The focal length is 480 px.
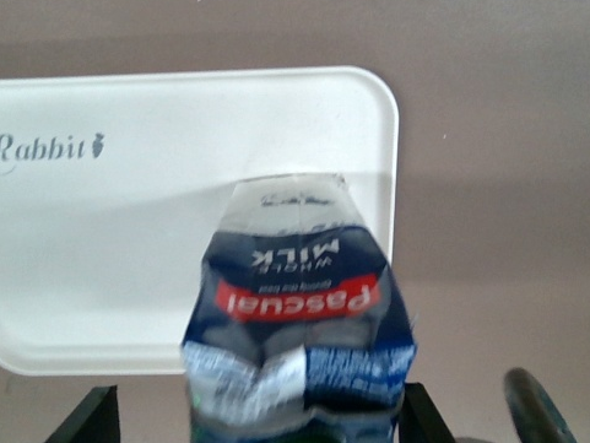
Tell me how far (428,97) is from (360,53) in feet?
0.171

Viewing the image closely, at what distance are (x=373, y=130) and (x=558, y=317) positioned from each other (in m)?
0.208

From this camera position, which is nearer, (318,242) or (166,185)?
(318,242)

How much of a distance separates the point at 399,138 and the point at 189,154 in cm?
13.7

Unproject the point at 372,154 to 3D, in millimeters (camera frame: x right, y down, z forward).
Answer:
(50, -44, 308)

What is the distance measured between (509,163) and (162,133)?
0.753 ft

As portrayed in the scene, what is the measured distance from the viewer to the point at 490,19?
284 millimetres

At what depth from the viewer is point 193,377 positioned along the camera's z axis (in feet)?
0.442

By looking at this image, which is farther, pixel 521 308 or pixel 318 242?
pixel 521 308

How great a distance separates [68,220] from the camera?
32.7cm

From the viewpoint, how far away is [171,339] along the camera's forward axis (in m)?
0.364

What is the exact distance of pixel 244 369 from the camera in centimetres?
12.7

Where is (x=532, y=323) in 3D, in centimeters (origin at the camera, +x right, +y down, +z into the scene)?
(18.2, 7.8, 36.3)

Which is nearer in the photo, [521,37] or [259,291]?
[259,291]

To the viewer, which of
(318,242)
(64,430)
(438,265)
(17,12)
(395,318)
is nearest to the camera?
(64,430)

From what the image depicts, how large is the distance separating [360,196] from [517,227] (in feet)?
0.378

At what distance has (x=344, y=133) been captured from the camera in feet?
0.995

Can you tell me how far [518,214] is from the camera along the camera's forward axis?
1.083 feet

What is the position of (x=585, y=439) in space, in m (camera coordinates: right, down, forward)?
(0.249, 0.187, 0.406)

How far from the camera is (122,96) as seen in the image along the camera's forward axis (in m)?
0.297

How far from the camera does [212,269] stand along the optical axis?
0.173 metres

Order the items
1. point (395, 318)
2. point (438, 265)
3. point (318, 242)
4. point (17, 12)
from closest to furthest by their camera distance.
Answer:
point (395, 318), point (318, 242), point (17, 12), point (438, 265)

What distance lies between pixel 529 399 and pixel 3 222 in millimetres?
338
